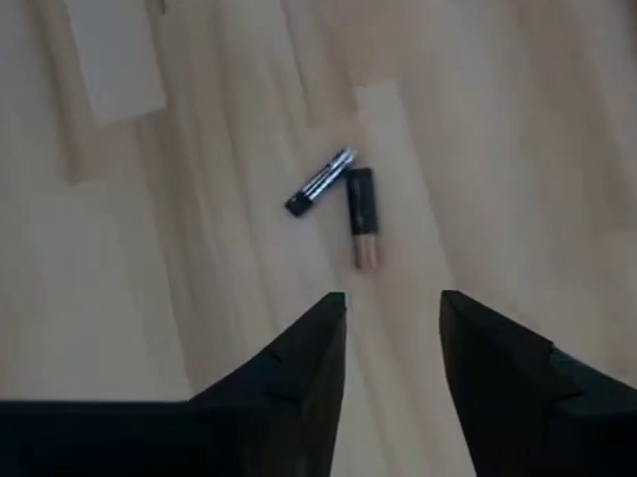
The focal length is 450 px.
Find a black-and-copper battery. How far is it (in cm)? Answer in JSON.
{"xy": [361, 179], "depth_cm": 20.9}
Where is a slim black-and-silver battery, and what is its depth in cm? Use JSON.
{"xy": [300, 202], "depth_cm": 21.5}
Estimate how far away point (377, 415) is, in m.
0.21
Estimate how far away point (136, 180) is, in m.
0.23
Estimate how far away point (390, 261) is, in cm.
21.3
